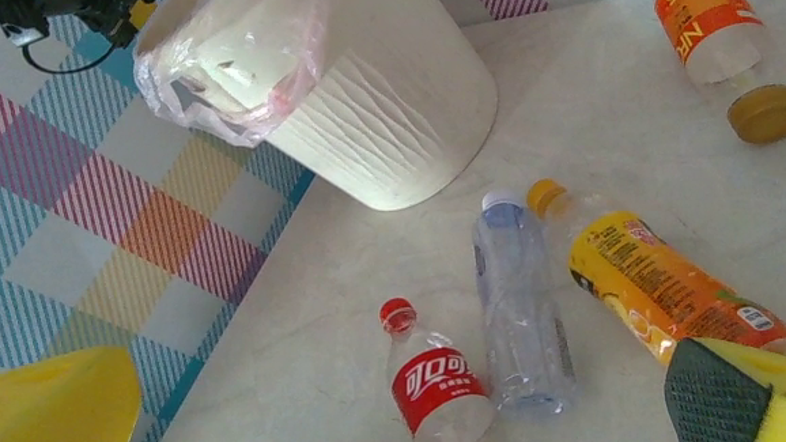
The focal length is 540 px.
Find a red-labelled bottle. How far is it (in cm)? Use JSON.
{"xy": [441, 388], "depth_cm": 36.7}
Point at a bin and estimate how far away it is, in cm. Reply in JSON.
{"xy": [386, 113], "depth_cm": 49.8}
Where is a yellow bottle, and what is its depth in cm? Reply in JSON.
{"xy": [664, 282], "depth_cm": 30.6}
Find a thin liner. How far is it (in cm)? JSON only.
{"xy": [223, 93], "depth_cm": 46.2}
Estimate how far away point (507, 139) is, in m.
0.55
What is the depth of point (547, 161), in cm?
50.0
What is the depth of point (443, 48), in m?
0.52
